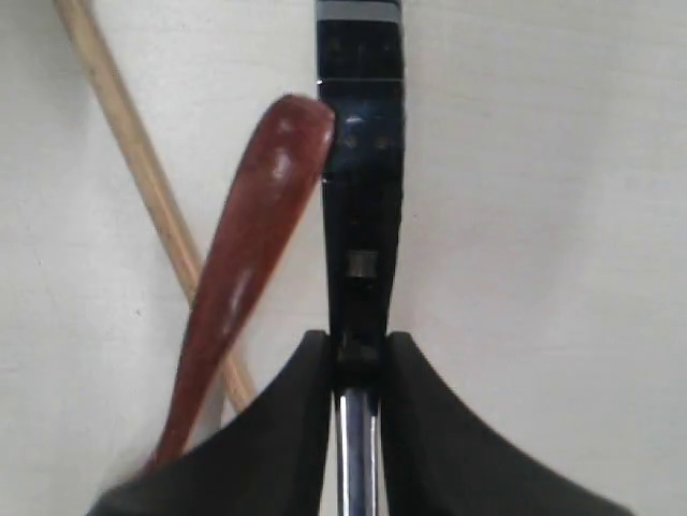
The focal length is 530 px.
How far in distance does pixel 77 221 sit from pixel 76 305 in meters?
0.026

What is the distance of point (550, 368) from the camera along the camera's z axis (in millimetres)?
174

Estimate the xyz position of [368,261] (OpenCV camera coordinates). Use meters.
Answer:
(0.005, 0.005, 0.101)

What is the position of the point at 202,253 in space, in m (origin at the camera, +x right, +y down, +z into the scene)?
(-0.041, 0.005, 0.156)

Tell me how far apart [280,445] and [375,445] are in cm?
5.4

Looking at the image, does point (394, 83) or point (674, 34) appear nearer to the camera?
point (394, 83)

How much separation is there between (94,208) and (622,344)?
0.168 meters

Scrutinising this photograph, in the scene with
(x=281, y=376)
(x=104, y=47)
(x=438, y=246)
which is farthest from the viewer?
(x=438, y=246)

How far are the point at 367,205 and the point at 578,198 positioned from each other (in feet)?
0.297

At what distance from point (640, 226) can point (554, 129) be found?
42 millimetres

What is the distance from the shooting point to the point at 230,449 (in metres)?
0.069

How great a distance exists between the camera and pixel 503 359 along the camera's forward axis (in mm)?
172

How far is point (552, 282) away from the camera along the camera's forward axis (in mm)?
166

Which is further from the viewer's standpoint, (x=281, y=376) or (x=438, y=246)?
(x=438, y=246)

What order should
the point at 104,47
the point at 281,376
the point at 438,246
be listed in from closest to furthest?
1. the point at 281,376
2. the point at 104,47
3. the point at 438,246

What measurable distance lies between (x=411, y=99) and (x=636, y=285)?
0.093 metres

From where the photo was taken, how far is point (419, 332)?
0.167m

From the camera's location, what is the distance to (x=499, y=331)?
0.555 ft

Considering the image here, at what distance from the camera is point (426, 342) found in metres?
0.168

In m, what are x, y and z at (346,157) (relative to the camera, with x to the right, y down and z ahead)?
(0.001, -0.014, 0.095)

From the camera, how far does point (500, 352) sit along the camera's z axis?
17.1cm

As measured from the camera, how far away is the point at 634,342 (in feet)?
0.570

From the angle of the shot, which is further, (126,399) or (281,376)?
(126,399)
